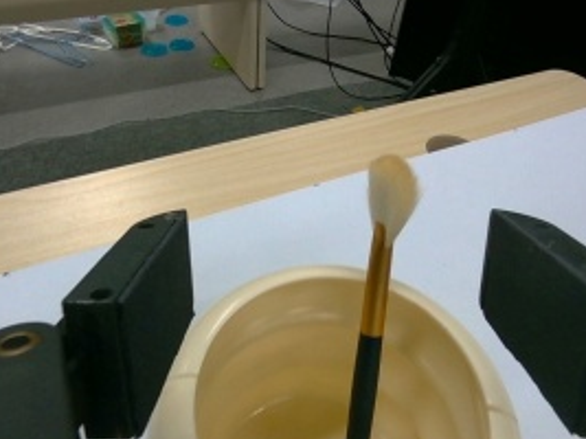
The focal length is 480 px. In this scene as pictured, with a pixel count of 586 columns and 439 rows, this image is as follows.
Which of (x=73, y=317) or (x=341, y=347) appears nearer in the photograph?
(x=73, y=317)

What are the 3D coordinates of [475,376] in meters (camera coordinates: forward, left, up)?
(0.135, -0.052, -0.044)

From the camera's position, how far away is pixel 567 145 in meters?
0.404

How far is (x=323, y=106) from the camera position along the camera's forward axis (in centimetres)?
166.4

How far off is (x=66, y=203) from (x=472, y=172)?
0.304 metres

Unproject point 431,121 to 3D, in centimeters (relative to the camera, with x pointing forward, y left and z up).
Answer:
(45.1, -13.2, 9.4)

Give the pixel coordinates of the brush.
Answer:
(376,308)

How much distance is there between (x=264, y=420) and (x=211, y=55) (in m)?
1.856

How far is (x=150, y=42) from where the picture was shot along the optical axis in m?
1.924

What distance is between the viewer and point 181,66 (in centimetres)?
180.6

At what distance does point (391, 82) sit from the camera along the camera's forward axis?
5.697 ft

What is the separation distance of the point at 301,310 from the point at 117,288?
0.328 ft

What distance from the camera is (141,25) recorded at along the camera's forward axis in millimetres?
1905

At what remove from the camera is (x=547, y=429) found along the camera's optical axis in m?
0.227

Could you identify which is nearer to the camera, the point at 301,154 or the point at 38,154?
the point at 301,154

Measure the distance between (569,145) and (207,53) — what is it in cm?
171.2

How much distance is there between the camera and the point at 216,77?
5.780ft

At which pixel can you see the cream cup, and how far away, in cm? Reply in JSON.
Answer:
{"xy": [328, 385], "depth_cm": 20.0}

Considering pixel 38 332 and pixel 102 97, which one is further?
pixel 102 97
